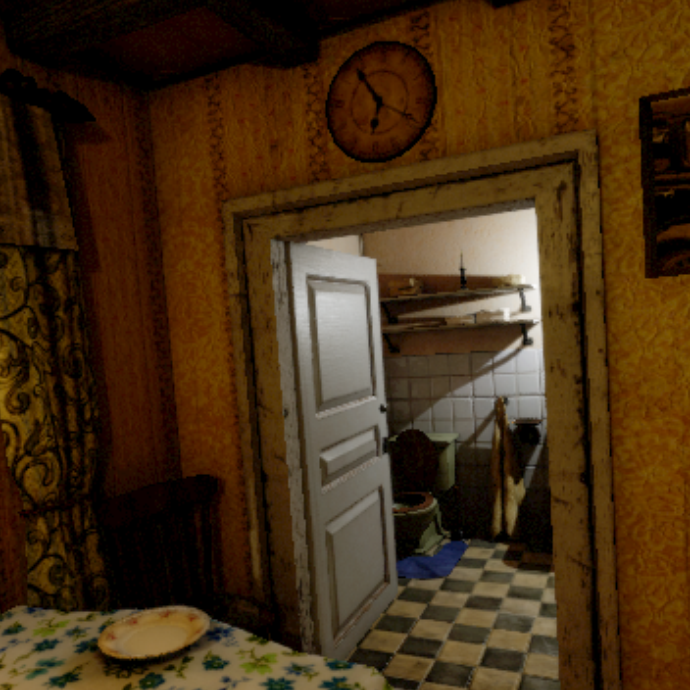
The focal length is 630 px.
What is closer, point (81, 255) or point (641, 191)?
point (641, 191)

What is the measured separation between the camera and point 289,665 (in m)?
1.51

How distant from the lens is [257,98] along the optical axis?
276cm

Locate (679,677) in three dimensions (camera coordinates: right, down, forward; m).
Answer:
(1.17, 1.17, 2.20)

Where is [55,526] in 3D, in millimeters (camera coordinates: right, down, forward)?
(-1020, 638, 2126)

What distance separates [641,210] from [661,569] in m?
1.24

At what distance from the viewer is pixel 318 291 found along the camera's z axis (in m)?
3.10

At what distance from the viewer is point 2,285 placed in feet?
6.57

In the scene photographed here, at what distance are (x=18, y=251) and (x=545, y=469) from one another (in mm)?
4110

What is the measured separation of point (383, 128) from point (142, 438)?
1.68 metres

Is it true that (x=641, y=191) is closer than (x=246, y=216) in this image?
Yes

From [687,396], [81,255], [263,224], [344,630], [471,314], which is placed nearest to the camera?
[687,396]

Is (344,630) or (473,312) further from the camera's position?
(473,312)

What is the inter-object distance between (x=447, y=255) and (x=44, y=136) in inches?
139

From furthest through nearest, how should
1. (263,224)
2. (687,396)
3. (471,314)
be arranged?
(471,314) > (263,224) > (687,396)

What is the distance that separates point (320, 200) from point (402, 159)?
37 cm

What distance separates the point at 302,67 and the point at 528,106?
95 cm

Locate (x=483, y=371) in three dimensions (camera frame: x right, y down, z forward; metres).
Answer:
(1.09, 0.22, 5.08)

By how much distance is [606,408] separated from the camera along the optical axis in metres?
2.21

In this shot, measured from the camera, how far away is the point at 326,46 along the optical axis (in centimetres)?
262

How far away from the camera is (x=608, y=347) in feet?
7.39

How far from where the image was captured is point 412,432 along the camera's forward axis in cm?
498

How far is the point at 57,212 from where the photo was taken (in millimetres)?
2169
